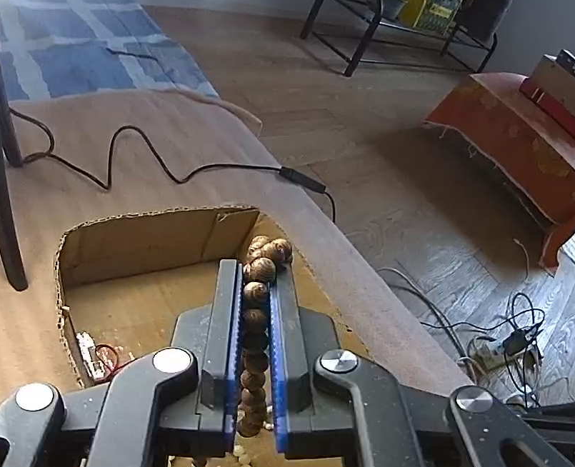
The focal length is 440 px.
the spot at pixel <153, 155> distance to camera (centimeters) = 44
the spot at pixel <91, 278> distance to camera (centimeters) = 30
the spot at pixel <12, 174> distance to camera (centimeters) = 34
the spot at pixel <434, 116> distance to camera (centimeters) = 157
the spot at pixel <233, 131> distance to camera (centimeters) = 54
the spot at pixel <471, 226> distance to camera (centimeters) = 129
